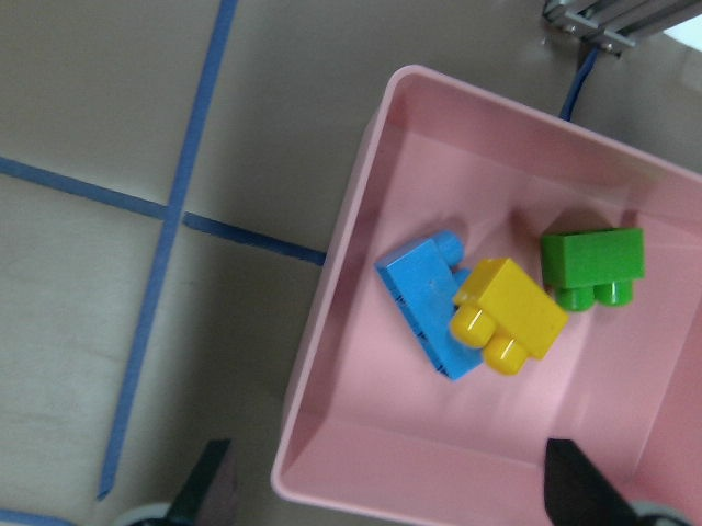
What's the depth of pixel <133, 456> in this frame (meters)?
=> Maybe 0.363 meters.
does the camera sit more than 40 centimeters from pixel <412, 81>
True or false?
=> false
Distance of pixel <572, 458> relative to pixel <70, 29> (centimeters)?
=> My estimate is 36.2 centimeters.
